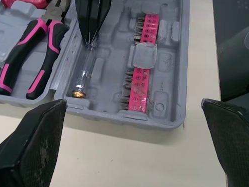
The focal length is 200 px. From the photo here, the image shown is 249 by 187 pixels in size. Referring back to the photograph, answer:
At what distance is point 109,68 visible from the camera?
206mm

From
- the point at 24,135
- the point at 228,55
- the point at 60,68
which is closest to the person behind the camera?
the point at 24,135

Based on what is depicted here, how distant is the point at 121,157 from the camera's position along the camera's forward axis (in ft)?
0.573

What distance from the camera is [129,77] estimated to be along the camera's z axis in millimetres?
199

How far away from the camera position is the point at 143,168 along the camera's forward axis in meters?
0.171

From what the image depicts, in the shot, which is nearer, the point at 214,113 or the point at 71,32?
the point at 214,113

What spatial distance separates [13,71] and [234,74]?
1.173 ft

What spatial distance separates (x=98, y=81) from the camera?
0.652 ft

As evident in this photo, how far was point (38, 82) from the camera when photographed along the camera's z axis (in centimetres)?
18.9

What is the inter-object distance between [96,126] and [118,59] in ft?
0.247

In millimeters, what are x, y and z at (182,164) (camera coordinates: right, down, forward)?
(50, 61, 173)

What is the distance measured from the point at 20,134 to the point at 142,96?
0.131 meters

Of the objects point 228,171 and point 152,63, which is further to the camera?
point 152,63

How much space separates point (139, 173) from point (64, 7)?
20.5cm

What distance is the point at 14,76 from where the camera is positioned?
0.656 ft

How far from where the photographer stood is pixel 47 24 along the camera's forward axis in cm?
22.9

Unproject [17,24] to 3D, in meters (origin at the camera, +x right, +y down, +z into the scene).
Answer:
(-0.133, -0.085, 0.236)

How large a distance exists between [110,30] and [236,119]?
17.7 cm

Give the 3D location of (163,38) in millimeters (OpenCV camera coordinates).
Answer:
(43, -60, 215)

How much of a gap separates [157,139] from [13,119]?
140mm

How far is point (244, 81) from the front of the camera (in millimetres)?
363

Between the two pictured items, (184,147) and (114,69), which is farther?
(114,69)

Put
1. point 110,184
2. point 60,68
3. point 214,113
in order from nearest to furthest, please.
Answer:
1. point 214,113
2. point 110,184
3. point 60,68
